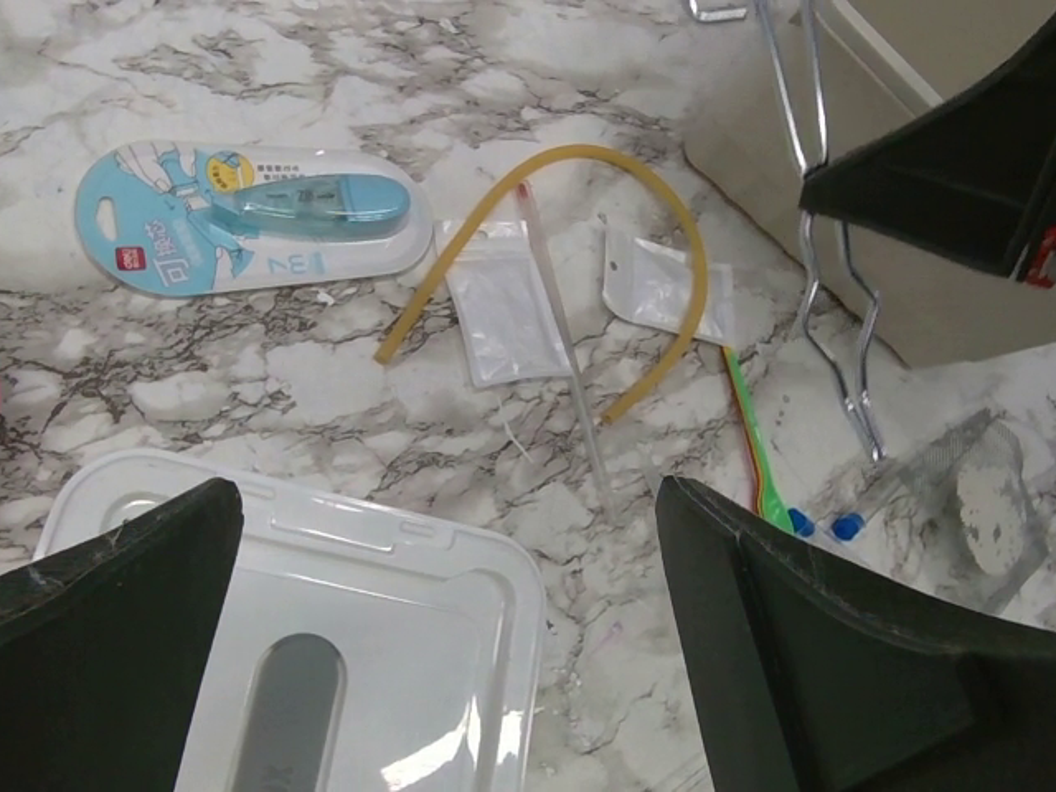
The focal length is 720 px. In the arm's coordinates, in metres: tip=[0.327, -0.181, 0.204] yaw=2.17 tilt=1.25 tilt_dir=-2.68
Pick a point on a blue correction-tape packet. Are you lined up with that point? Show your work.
Blue correction-tape packet: at (251, 215)
Going straight down, the gripper lands at: (308, 583)
Gap right in the picture ≈ -0.041 m
Gap up in the picture ≈ 0.167 m
Picture right, in the arm's axes = (cos(yaw), sin(yaw)) = (cos(2.17), sin(2.17)) = (-0.564, 0.826)
Picture up, in the arm's axes = (-sin(yaw), cos(yaw)) = (-0.826, -0.564)
Move = gap right × picture right + gap up × picture up = -0.041 × (-0.564, 0.826) + 0.167 × (-0.826, -0.564) = (-0.115, -0.128) m
New position = tip + move = (0.327, -0.181) + (-0.115, -0.128) = (0.212, -0.309) m
Length of the move = √((-0.115)² + (-0.128)²) = 0.172 m
Lined up (within 0.02 m)? 0.172 ≥ 0.02, so no
